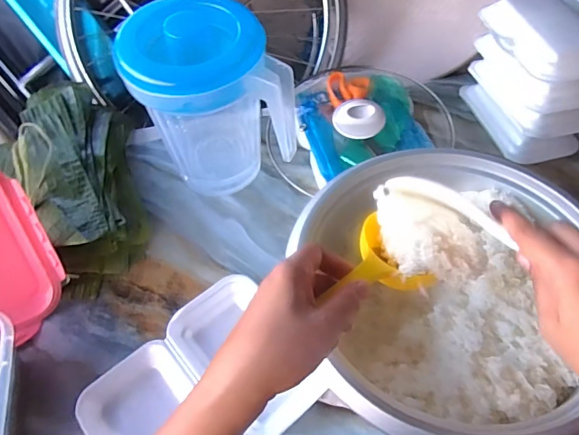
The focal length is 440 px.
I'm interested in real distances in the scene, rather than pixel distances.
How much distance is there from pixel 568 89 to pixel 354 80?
0.945 ft

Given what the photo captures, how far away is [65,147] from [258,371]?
20.27 inches

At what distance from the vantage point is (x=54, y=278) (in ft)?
1.752

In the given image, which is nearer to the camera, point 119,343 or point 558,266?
point 558,266

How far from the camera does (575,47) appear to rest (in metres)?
0.529

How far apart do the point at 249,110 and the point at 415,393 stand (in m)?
0.374

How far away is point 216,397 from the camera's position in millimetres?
259

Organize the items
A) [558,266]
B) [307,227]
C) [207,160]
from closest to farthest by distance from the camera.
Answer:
[558,266]
[307,227]
[207,160]

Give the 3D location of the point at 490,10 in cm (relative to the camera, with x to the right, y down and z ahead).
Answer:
(27.6, -28.5, 58.9)

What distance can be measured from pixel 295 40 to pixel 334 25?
319 millimetres

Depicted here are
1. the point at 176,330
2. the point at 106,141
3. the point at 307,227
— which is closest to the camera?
the point at 307,227

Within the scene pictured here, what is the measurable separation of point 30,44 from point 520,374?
3.367 feet

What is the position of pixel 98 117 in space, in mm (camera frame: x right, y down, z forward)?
(-306, -161, 692)

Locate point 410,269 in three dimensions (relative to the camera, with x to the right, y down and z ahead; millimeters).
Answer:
(93, 39, 340)

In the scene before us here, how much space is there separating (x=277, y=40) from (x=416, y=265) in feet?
2.929

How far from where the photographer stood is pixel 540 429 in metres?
0.317

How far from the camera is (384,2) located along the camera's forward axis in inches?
35.24

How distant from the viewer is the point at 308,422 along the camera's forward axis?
1.513ft

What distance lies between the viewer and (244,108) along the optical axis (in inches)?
21.67

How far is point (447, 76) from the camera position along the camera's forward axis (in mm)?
764

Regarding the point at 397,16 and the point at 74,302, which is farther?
the point at 397,16

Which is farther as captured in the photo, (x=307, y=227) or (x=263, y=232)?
(x=263, y=232)

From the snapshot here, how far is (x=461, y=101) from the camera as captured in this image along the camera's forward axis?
28.49 inches
